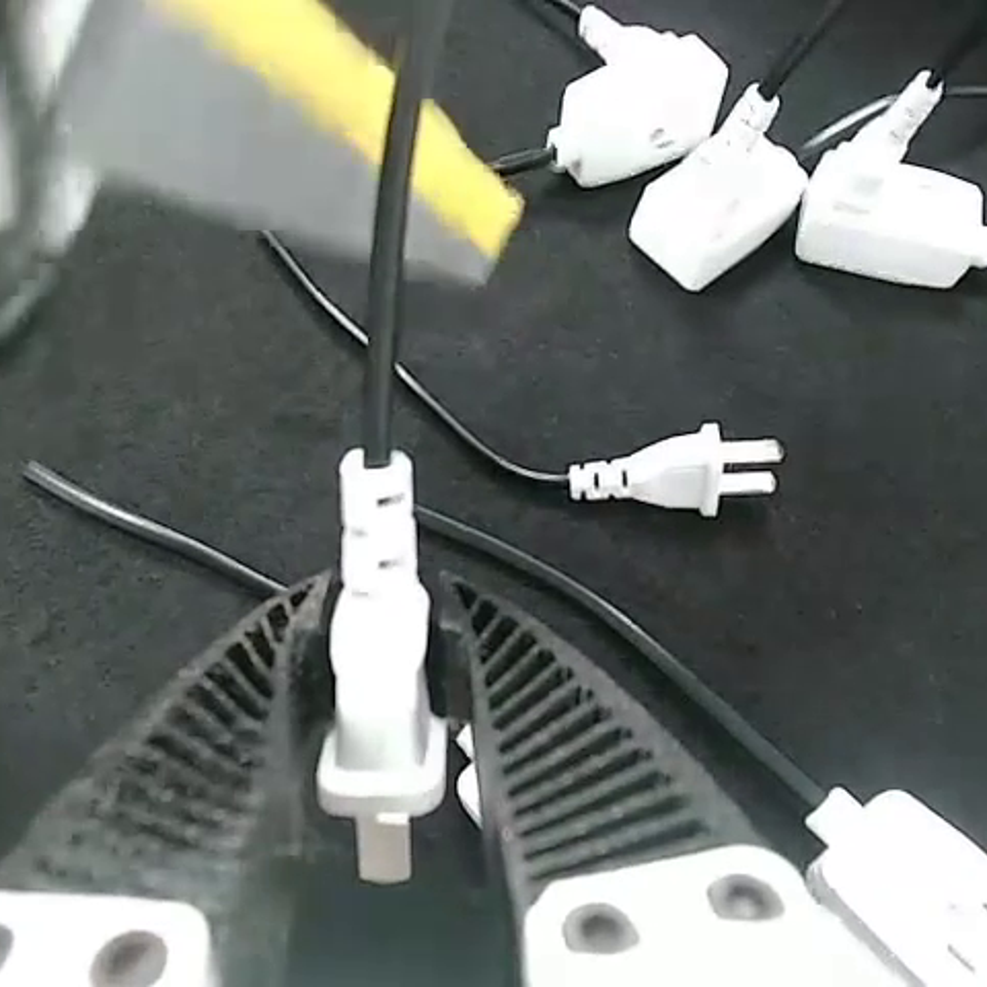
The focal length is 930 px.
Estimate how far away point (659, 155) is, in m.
0.297
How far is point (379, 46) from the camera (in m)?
0.319
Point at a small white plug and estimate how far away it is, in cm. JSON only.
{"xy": [679, 473], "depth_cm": 23.8}
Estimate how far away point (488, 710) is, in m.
0.105
